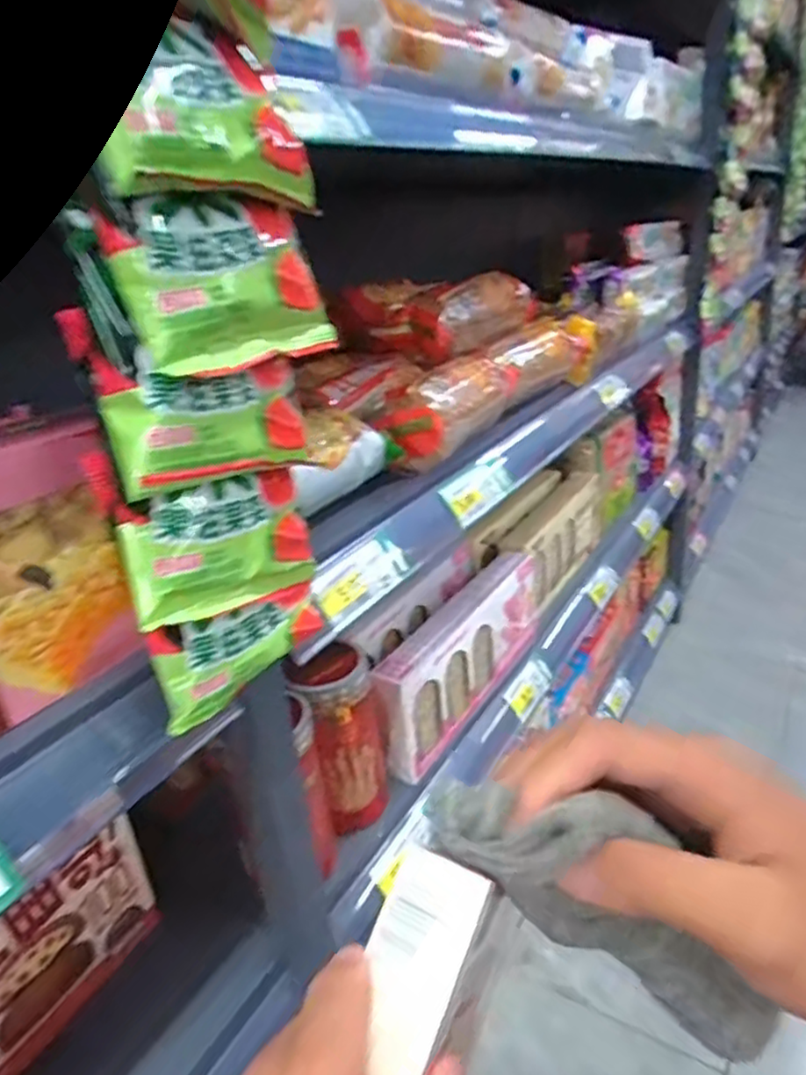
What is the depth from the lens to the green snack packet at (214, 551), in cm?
31.3
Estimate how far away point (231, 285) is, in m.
0.276
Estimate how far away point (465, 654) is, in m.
0.686
